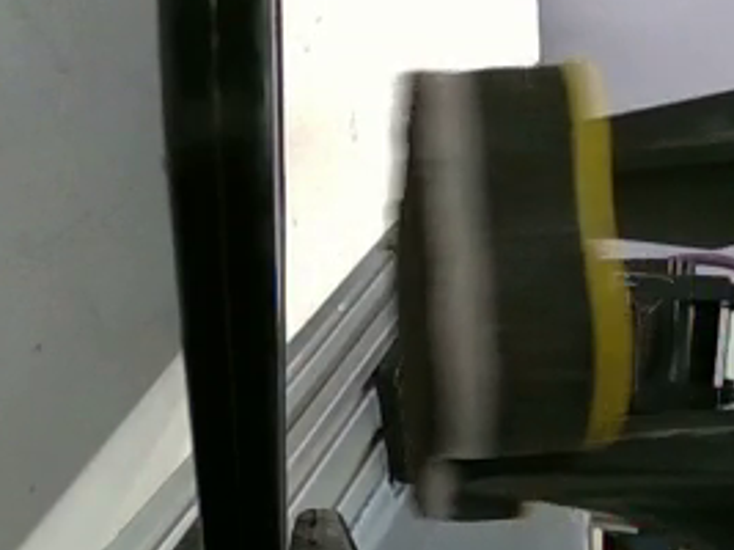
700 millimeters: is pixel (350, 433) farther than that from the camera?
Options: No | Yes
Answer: No
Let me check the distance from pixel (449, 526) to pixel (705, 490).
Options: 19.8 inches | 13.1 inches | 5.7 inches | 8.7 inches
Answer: 19.8 inches
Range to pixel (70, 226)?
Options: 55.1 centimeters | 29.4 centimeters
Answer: 29.4 centimeters
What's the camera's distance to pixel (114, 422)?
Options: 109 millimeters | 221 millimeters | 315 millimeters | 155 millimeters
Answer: 315 millimeters
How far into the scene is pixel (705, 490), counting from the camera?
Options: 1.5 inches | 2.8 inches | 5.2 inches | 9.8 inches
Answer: 5.2 inches
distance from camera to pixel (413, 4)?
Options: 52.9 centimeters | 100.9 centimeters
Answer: 52.9 centimeters
